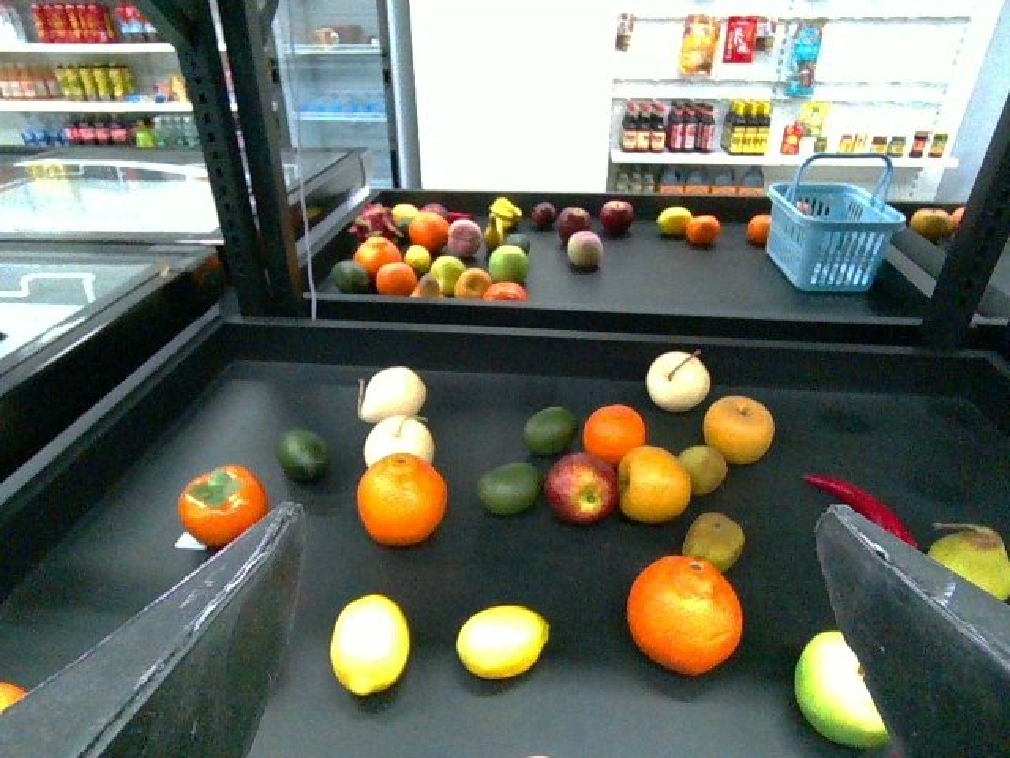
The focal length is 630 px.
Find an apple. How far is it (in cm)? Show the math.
Location: (583, 488)
Edges: (545, 487), (616, 487)
Size in pixels = 616 - 545 = 71 px
Actual size: about 8.0 cm
Depth = focal length * actual size / size in pixels = 630 * 8.0 / 71 = 71.0 cm
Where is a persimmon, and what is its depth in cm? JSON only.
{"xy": [223, 502], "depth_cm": 67.2}
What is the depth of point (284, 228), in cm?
101.9
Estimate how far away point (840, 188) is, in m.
1.431
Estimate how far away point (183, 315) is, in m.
1.054
